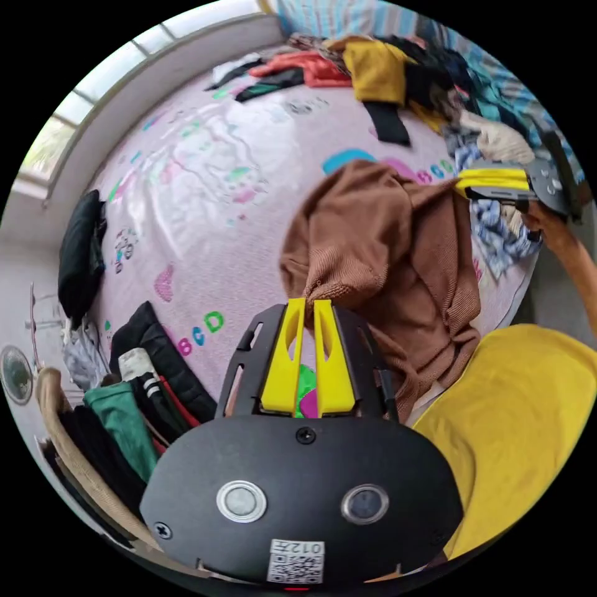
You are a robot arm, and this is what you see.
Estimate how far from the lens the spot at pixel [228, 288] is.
Close to 0.321 meters.

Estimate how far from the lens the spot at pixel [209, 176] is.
Close to 0.338 meters.

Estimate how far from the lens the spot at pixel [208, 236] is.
Close to 0.332 meters.

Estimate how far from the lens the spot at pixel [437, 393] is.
Close to 0.252 meters.

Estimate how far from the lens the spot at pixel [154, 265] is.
Close to 0.358 meters.

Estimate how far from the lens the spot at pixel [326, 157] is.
Close to 0.294 meters.

